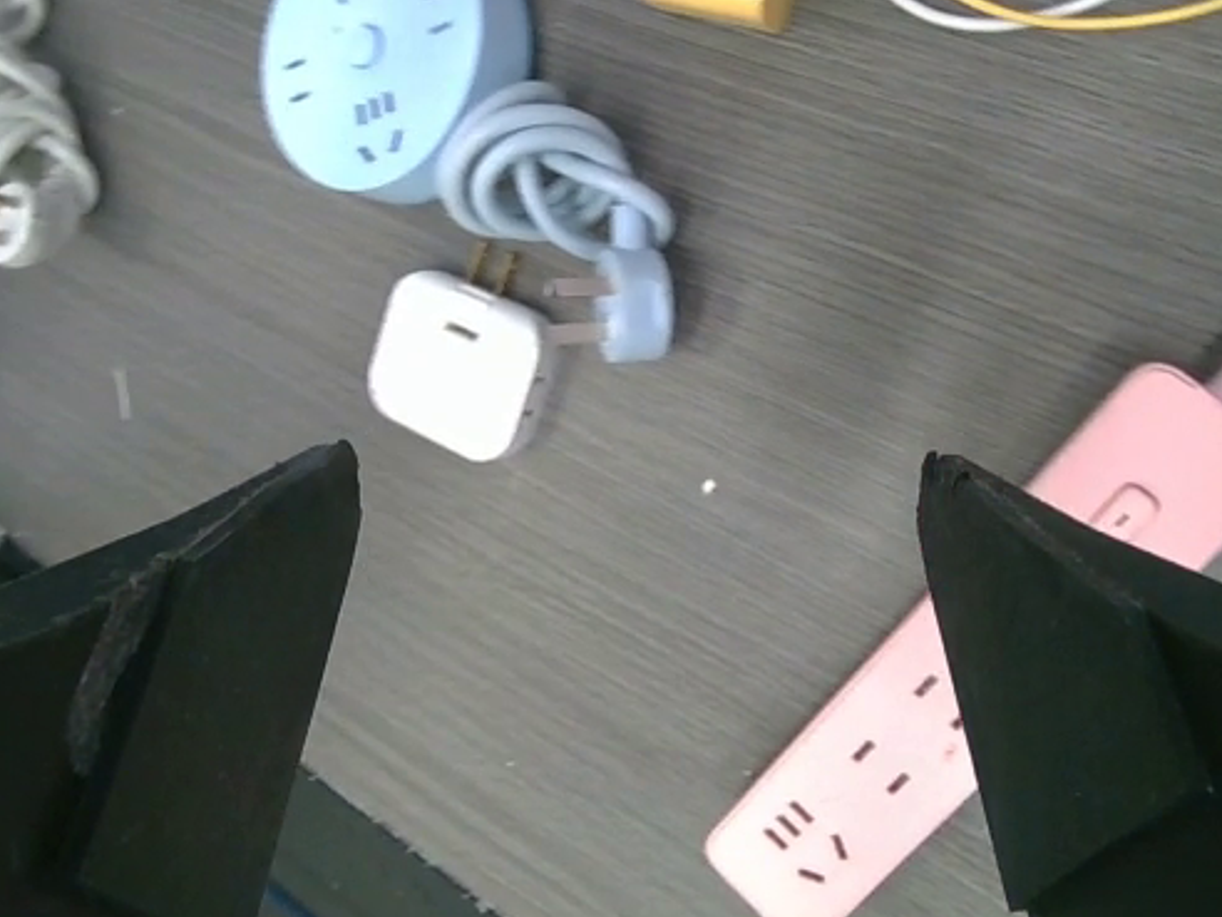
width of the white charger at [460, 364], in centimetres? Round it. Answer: 7 cm.
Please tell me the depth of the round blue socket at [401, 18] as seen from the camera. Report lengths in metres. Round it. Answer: 0.33 m.
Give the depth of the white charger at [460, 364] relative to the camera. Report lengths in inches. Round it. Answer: 13 in.
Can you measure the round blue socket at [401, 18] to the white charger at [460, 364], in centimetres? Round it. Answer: 12 cm.
